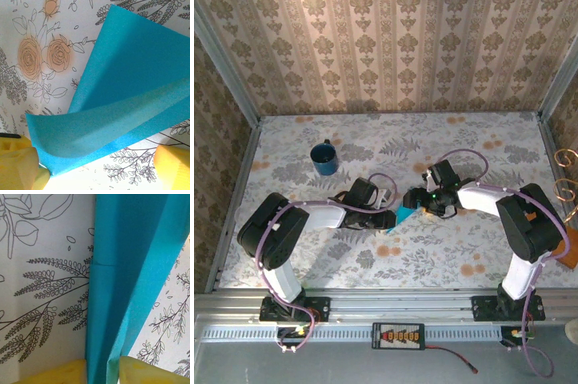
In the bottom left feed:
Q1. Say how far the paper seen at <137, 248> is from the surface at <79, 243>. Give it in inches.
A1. about 1.1 in

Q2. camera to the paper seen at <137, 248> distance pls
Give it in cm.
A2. about 9.8 cm

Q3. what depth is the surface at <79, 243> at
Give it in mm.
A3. about 91 mm

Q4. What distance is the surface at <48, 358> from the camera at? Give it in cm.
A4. about 8.4 cm

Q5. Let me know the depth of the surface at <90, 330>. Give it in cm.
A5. about 9.4 cm

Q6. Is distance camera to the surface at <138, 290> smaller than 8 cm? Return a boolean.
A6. false

